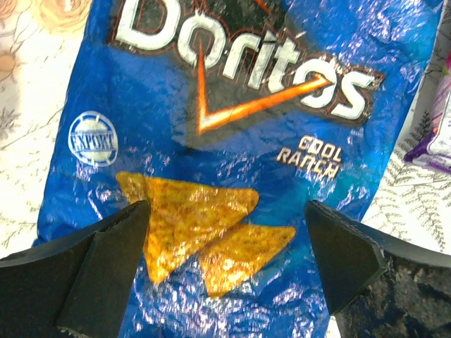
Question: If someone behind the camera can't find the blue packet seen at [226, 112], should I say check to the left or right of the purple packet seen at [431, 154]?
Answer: Left.

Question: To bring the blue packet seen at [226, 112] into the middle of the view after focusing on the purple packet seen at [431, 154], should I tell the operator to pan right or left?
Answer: Left.

